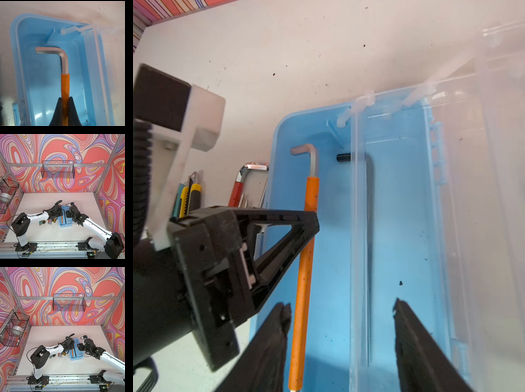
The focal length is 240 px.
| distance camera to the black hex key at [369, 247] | 251 millimetres |
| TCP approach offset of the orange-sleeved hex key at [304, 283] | 76 millimetres |
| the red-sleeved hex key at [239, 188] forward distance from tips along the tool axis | 232 millimetres |
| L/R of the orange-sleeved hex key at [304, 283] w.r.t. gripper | left |
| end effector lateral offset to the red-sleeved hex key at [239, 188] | left by 133 millimetres |
